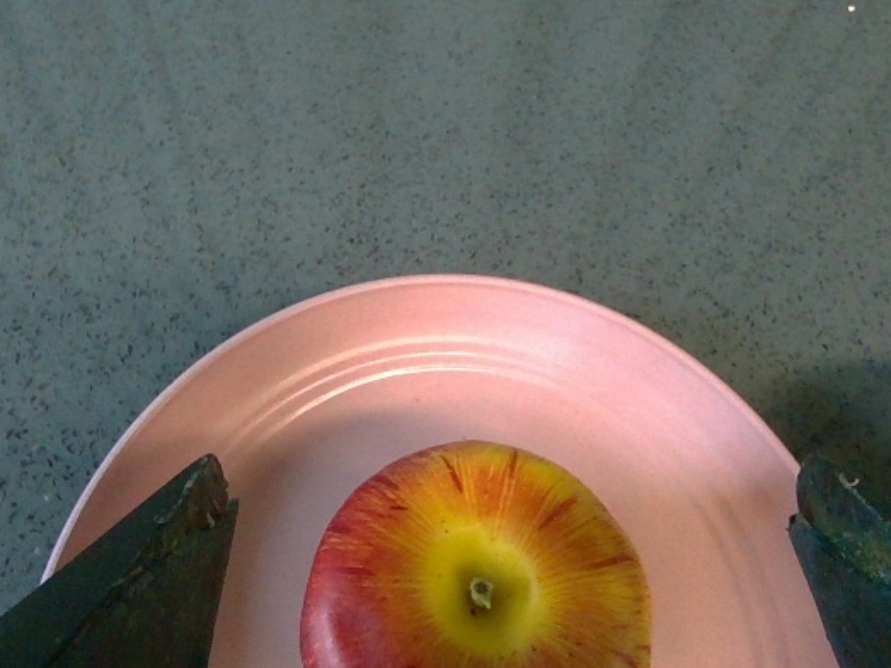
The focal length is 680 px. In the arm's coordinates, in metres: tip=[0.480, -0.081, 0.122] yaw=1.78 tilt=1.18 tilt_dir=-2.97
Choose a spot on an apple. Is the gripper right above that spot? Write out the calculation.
Apple: at (476, 605)
Spot straight below the gripper: (471, 537)
Error right in the image ≈ 0.000 m
Error up in the image ≈ -0.012 m
Image right, in the arm's axes = (cos(yaw), sin(yaw)) = (cos(1.78), sin(1.78)) = (-0.208, 0.978)
Image up, in the arm's axes = (-sin(yaw), cos(yaw)) = (-0.978, -0.208)
Move = error right × image right + error up × image up = 0.000 × (-0.208, 0.978) + (-0.012) × (-0.978, -0.208) = (0.012, 0.002) m
Goal = tip + move = (0.480, -0.081) + (0.012, 0.002) = (0.492, -0.079) m
Length of the move = √(0.012² + 0.002²) = 0.012 m
Lined up (within 0.02 m)? 0.012 < 0.02, so yes
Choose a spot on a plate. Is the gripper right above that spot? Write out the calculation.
Plate: at (406, 365)
Spot straight below the gripper: (471, 537)
Error right in the image ≈ -0.012 m
Error up in the image ≈ 0.074 m
Image right, in the arm's axes = (cos(yaw), sin(yaw)) = (cos(1.78), sin(1.78)) = (-0.208, 0.978)
Image up, in the arm's axes = (-sin(yaw), cos(yaw)) = (-0.978, -0.208)
Move = error right × image right + error up × image up = -0.012 × (-0.208, 0.978) + 0.074 × (-0.978, -0.208) = (-0.070, -0.027) m
Goal = tip + move = (0.480, -0.081) + (-0.070, -0.027) = (0.410, -0.108) m
Length of the move = √((-0.070)² + (-0.027)²) = 0.075 m
Lined up (within 0.02 m)? 0.075 ≥ 0.02, so no
